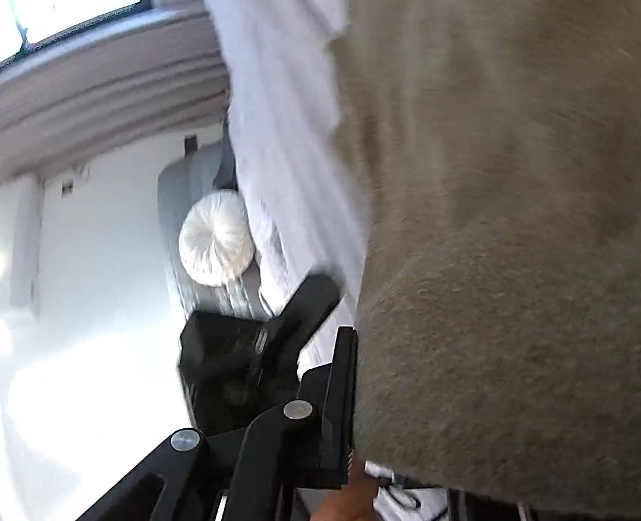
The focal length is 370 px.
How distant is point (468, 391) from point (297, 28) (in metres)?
0.335

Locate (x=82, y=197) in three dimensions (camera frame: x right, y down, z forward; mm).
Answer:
(-1570, -380, 2019)

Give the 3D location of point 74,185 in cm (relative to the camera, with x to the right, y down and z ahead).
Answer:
(-168.0, -47.1, 203.6)

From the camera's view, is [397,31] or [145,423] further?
[145,423]

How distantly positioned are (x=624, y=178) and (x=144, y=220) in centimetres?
230.2

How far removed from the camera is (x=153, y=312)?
73.92 inches

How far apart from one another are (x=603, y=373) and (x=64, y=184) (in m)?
2.728

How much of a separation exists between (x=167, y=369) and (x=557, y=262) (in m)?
2.014

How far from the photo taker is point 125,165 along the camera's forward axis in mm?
2139

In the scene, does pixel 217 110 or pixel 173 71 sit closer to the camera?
pixel 173 71

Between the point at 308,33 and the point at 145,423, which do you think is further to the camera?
the point at 145,423

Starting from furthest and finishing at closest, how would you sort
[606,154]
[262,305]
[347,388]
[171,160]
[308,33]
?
[171,160] → [262,305] → [308,33] → [347,388] → [606,154]

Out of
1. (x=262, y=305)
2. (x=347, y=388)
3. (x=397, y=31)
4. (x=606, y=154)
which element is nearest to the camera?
(x=606, y=154)

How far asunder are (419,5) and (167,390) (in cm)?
200.4

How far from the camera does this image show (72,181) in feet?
6.693

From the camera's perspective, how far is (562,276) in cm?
6.4

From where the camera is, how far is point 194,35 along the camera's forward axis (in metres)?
1.613

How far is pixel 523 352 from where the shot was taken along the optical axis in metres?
0.061

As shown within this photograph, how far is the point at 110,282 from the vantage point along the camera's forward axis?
6.197 feet

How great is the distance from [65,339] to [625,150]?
7.678 feet

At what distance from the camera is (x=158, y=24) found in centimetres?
146.1

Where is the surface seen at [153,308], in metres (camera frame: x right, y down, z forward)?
(-0.932, 0.271, 1.880)

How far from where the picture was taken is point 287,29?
0.316 metres
